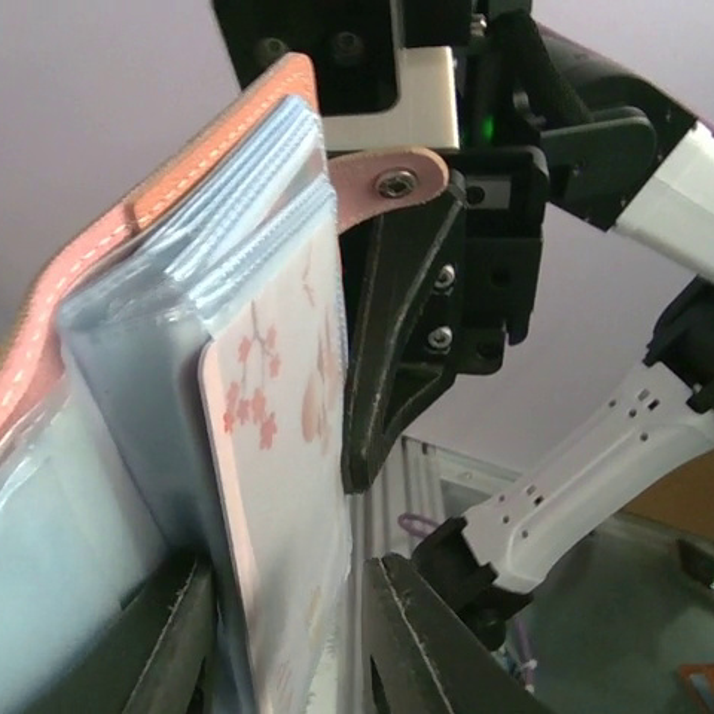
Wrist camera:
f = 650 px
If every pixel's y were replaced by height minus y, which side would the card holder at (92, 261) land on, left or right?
left
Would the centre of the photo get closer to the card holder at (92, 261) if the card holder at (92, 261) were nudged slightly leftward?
no
